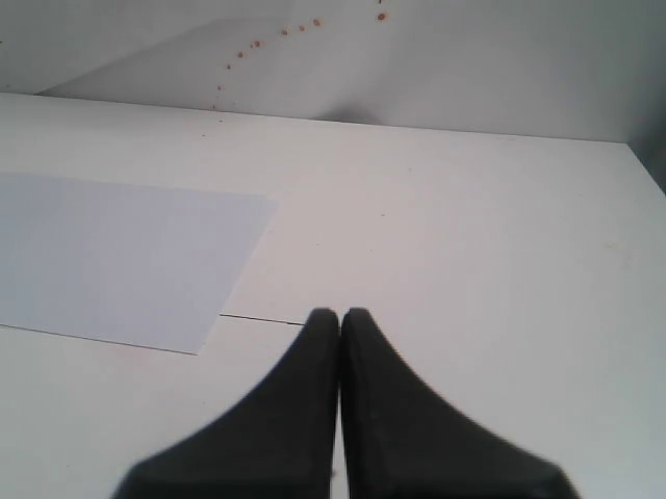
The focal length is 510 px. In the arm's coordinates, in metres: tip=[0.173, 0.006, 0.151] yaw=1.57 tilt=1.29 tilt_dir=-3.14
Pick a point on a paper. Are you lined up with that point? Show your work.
Paper: pixel (109, 262)
Spot straight below the gripper: below the image
Gap right in the image ≈ -0.178 m
Gap up in the image ≈ 0.249 m
Image right, in the arm's axes = (cos(yaw), sin(yaw)) = (cos(1.57), sin(1.57)) = (0.001, 1.000)
Image up, in the arm's axes = (-sin(yaw), cos(yaw)) = (-1.000, 0.001)
Move = gap right × image right + gap up × image up = -0.178 × (0.001, 1.000) + 0.249 × (-1.000, 0.001) = (-0.249, -0.178) m
New position = tip + move = (0.173, 0.006) + (-0.249, -0.178) = (-0.076, -0.172) m
Length of the move = √((-0.249)² + (-0.178)²) = 0.306 m
Lined up (within 0.02 m)? 0.306 ≥ 0.02, so no
